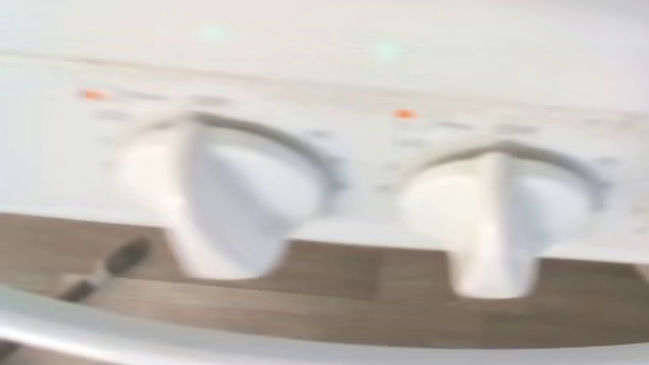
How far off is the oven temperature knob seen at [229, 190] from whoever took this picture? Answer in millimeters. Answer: 192 mm or so.
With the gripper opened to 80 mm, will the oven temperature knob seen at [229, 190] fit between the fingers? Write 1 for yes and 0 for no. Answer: 1
